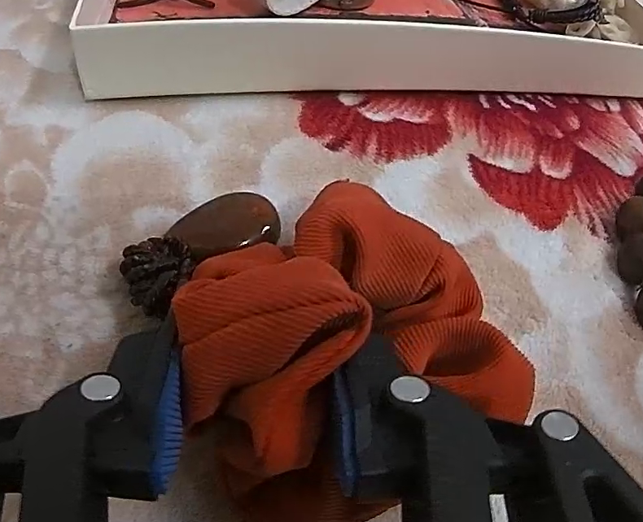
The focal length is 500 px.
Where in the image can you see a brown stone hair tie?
(225, 228)

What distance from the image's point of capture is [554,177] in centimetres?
19.3

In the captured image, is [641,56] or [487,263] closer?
[487,263]

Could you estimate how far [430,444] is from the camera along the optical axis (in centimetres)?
7.0

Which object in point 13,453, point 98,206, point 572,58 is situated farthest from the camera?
point 572,58

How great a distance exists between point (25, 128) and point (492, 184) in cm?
18.5

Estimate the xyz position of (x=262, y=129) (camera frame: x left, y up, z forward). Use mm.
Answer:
(22, 50, 188)

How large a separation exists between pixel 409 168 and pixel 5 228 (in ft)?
0.481

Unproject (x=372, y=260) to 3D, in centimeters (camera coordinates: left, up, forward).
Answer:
(-1.1, 0.0, 11.0)

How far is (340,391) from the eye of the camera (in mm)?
83

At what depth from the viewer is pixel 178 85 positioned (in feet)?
0.600

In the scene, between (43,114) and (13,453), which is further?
(43,114)

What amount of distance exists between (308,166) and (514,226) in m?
0.079

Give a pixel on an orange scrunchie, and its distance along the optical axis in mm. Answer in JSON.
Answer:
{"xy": [384, 272], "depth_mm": 109}

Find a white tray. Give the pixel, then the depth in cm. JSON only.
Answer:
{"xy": [376, 69], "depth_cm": 19.3}

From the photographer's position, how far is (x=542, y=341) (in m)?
0.148

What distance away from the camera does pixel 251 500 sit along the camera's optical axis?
4.15 inches

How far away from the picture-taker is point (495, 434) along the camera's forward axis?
7.7 centimetres

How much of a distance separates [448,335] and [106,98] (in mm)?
158

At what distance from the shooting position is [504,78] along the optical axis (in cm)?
20.9
